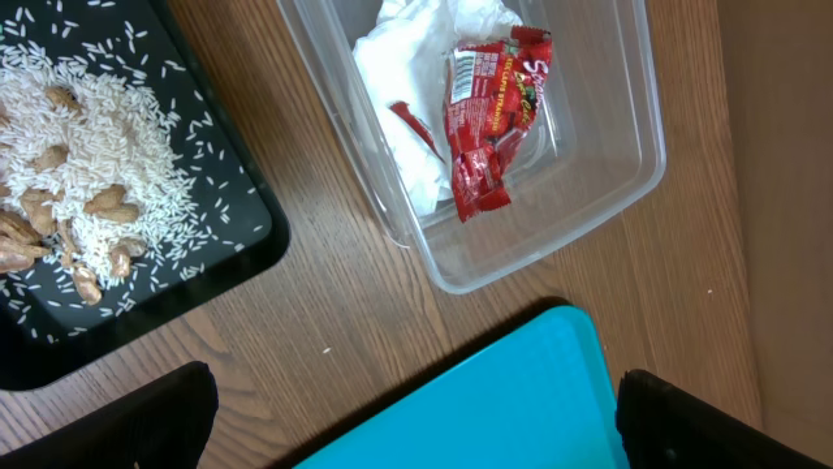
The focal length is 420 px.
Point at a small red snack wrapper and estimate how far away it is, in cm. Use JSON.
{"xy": [499, 71], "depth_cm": 26.7}
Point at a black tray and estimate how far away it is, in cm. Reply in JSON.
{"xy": [80, 334], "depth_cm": 27.4}
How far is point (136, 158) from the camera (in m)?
0.258
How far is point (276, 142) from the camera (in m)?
0.293
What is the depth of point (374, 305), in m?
0.347
